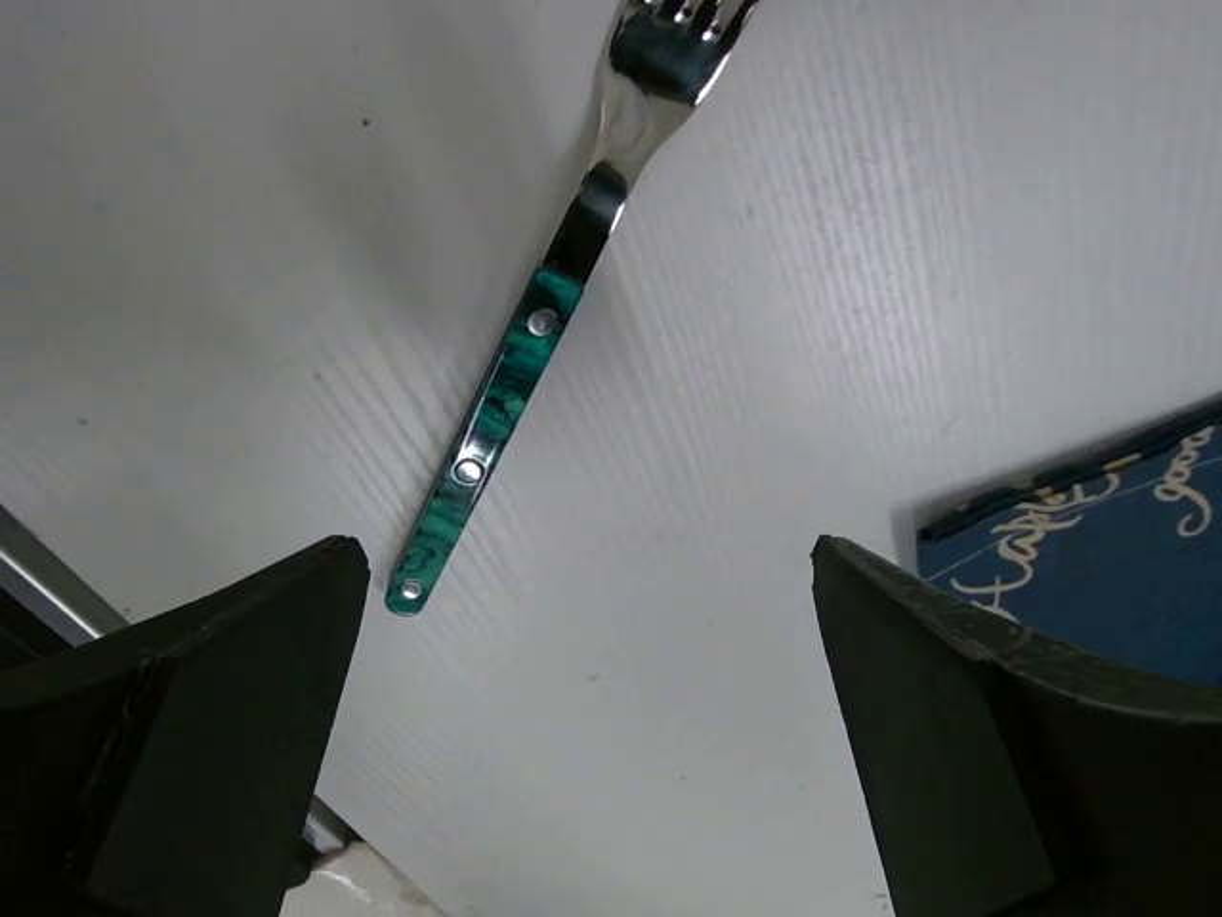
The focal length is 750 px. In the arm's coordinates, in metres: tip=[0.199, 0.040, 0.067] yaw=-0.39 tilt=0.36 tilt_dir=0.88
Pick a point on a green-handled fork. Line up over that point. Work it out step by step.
Green-handled fork: at (516, 383)
Where the gripper would land: (569, 414)
Gap right in the image ≈ -0.012 m
Gap up in the image ≈ 0.014 m
Image right, in the arm's axes = (cos(yaw), sin(yaw)) = (cos(-0.39), sin(-0.39)) = (0.925, -0.380)
Image up, in the arm's axes = (-sin(yaw), cos(yaw)) = (0.380, 0.925)
Move = gap right × image right + gap up × image up = -0.012 × (0.925, -0.380) + 0.014 × (0.380, 0.925) = (-0.006, 0.018) m
Goal = tip + move = (0.199, 0.040) + (-0.006, 0.018) = (0.193, 0.058) m
Distance to move = √((-0.006)² + 0.018²) = 0.019 m
Lined up to begin with (within 0.02 m)? 0.019 < 0.02, so yes
